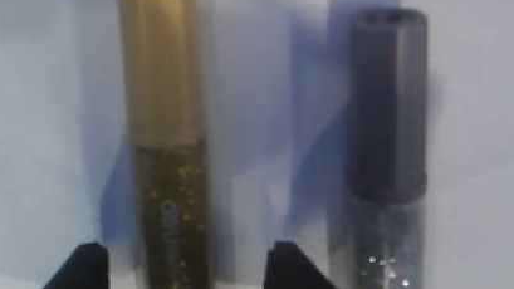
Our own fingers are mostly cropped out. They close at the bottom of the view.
In the camera picture, the jaws need to travel toward the gold glue stick seen at (170, 219) by going up.
Relative to the jaws, the side-to-side position of the silver glue stick seen at (387, 158) is 1.3 inches right.
From where the picture was taken, the gold glue stick seen at (170, 219) is about 4.3 inches away.
